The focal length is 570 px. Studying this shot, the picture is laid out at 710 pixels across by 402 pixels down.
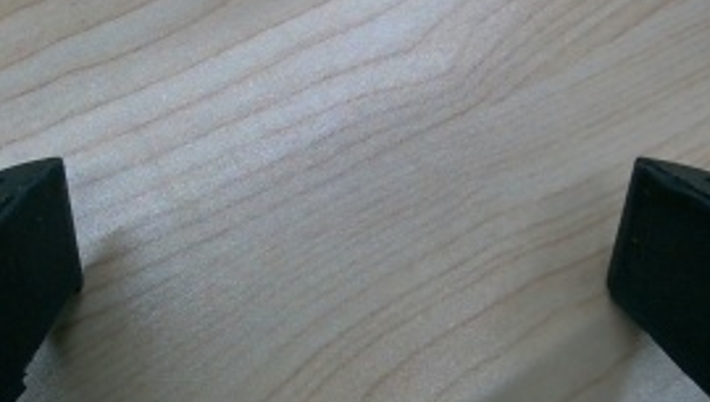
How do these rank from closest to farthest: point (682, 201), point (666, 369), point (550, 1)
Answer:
point (682, 201) < point (666, 369) < point (550, 1)

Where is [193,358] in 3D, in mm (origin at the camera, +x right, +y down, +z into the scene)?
(-26, 26, 91)

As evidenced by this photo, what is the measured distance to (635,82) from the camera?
0.119 m

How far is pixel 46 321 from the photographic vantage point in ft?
0.240

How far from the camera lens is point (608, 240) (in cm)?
10.6

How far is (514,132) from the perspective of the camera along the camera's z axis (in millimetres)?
112

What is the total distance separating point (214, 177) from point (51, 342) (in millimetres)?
39

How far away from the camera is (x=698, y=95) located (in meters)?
0.119

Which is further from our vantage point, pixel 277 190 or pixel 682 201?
pixel 277 190

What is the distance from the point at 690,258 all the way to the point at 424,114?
0.051 m

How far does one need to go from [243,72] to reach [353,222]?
0.038 metres

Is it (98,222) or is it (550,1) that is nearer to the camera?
(98,222)

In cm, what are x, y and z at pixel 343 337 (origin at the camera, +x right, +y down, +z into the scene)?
(-0.2, 2.3, 9.5)

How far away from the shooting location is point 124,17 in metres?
0.114

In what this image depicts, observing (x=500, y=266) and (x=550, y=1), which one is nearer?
(x=500, y=266)

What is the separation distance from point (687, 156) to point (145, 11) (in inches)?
4.36

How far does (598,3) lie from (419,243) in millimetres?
68

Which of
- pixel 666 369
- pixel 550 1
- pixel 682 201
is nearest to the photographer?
pixel 682 201

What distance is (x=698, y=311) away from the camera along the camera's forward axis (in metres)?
0.077

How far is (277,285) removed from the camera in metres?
0.097

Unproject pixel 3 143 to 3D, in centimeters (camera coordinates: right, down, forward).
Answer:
(-6.6, -1.1, 10.1)

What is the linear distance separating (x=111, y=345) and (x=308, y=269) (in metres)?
0.035

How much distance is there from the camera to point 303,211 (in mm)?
102
